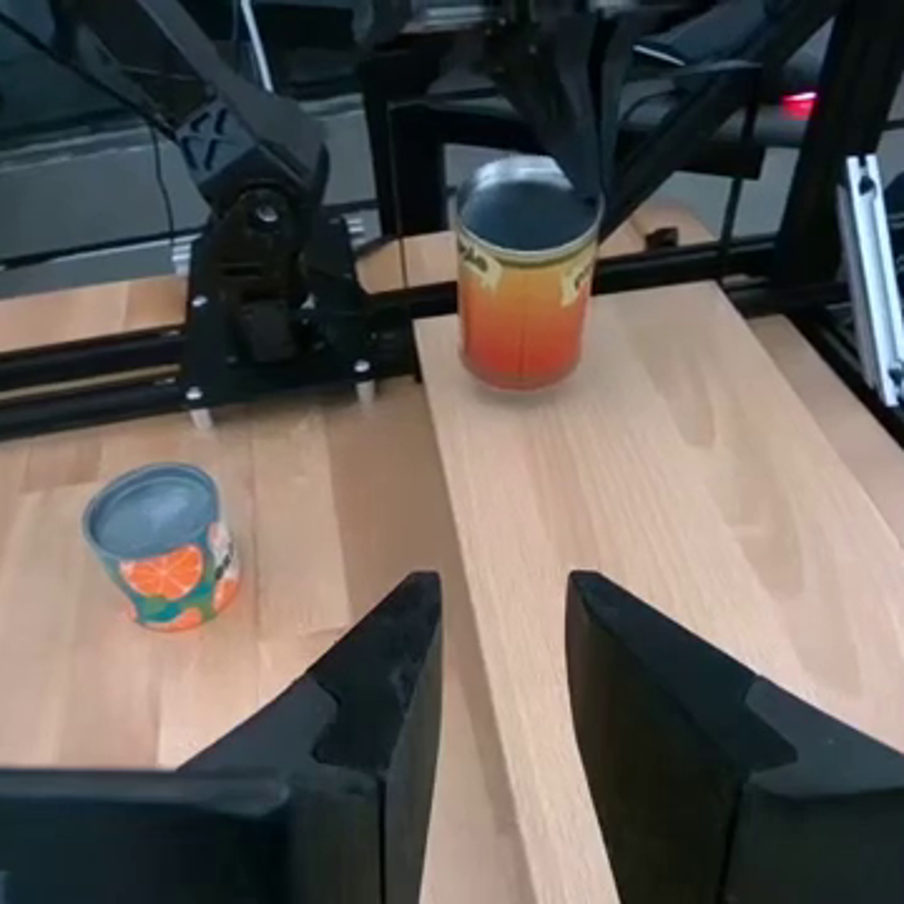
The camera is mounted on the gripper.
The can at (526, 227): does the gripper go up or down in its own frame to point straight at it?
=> up
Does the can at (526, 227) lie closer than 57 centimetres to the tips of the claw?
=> yes
